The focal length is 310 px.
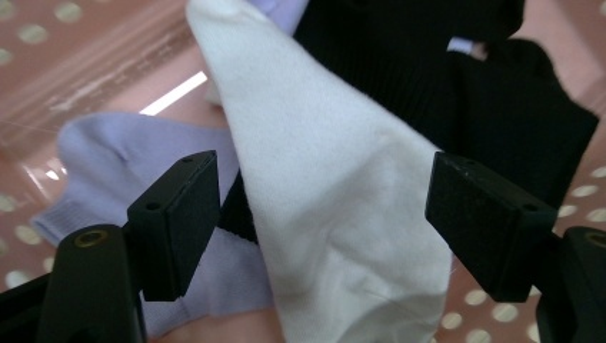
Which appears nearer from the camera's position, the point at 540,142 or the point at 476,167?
the point at 476,167

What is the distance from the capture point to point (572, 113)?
0.149 metres

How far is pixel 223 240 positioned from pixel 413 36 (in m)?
0.121

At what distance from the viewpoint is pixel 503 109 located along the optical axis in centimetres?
13.9

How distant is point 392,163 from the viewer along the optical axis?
119 mm

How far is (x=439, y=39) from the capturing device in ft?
0.465

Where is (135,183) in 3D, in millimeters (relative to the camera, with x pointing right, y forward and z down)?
(-71, 130, 5)

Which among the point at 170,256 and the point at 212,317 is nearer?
the point at 170,256

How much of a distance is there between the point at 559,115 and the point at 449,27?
67 millimetres

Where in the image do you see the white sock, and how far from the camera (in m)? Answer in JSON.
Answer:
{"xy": [329, 186], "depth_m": 0.112}

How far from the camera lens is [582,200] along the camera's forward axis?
0.144m

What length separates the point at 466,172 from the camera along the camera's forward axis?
3.32 inches

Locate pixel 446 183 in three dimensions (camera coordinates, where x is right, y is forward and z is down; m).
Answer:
(0.042, 0.091, 0.003)

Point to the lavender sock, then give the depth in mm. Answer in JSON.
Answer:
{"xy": [122, 150], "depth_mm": 129}

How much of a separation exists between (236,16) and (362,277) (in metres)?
0.118

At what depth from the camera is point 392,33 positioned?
0.411 feet

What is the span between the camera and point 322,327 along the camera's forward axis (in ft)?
0.406

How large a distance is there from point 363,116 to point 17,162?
144 mm

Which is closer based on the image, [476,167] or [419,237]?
[476,167]
